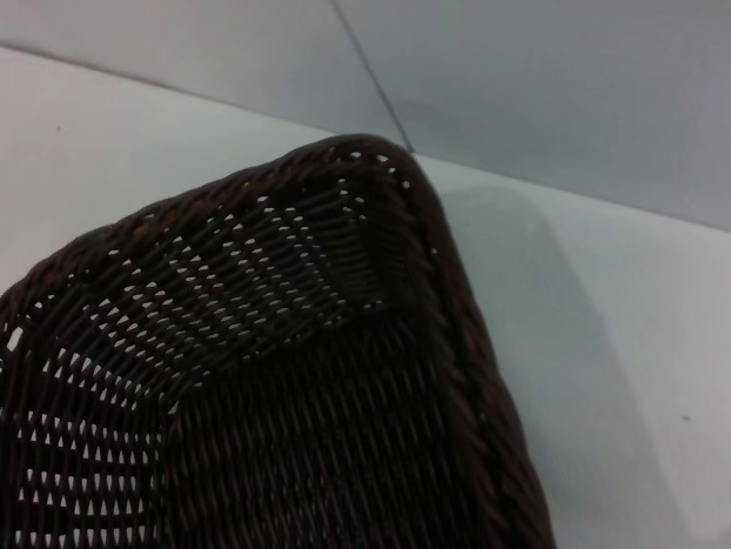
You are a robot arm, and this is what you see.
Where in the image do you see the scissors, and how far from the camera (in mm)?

not in view

